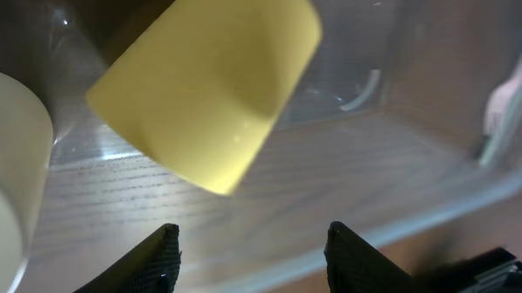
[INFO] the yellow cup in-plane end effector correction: 0.7 inches to the left, 1.7 inches up
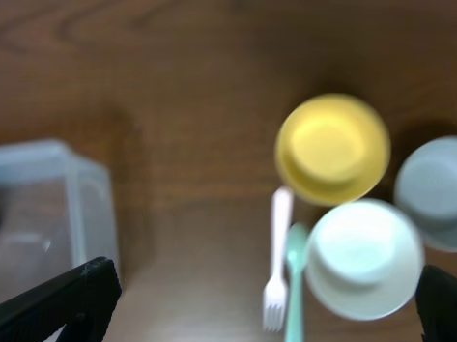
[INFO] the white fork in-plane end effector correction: 0.5 inches to the right, 8.0 inches down
